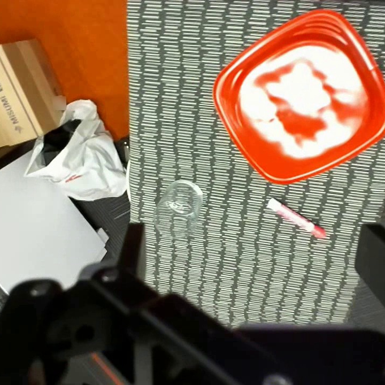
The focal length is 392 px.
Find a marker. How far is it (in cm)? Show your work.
Pixel: (296, 217)
Endpoints: (268, 202), (326, 238)
Size in pixels = sqrt((326 - 268)^2 + (238 - 202)^2) = 68 px
Physical size: about 13.6 cm
Depth = focal length * physical size / size in pixels = 392 * 13.6 / 68 = 78.4 cm
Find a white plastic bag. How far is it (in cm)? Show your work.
Pixel: (87, 155)
Endpoints: (66, 195), (102, 122)
Size in pixels = sqrt((102 - 66)^2 + (195 - 122)^2) = 81 px
Physical size: about 28.2 cm
Depth = focal length * physical size / size in pixels = 392 * 28.2 / 81 = 136.5 cm
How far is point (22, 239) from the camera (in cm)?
120.5
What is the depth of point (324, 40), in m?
0.59
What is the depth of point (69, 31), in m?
1.25
